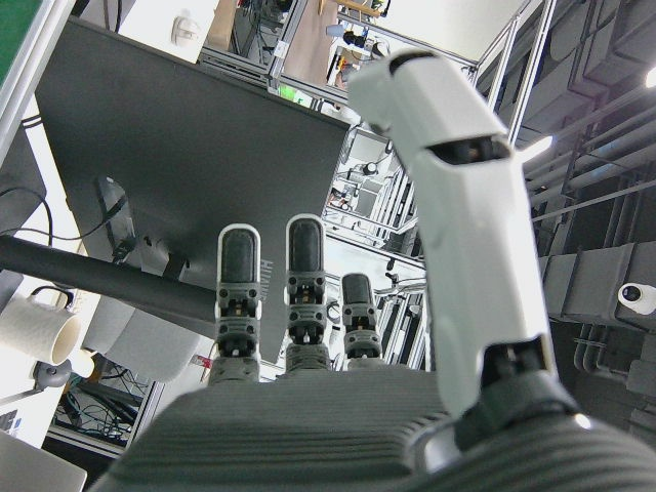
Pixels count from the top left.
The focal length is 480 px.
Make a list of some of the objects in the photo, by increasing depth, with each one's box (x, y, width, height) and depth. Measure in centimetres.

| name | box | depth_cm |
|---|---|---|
| black computer monitor | [37, 19, 310, 341] | 46.8 |
| black computer monitor | [0, 128, 46, 184] | 62.9 |
| white mug | [0, 286, 81, 80] | 71.2 |

